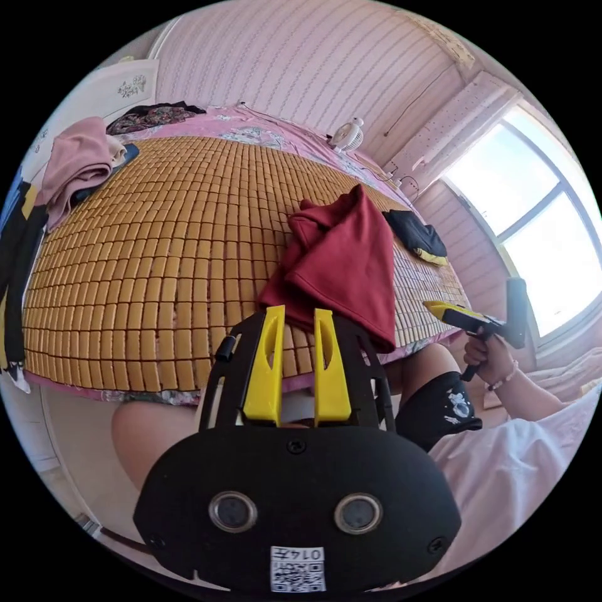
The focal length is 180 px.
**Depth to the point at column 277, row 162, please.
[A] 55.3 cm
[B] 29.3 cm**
[A] 55.3 cm

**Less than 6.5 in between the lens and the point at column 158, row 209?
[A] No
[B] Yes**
[A] No

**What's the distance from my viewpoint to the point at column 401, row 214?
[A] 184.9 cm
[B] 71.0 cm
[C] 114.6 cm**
[B] 71.0 cm

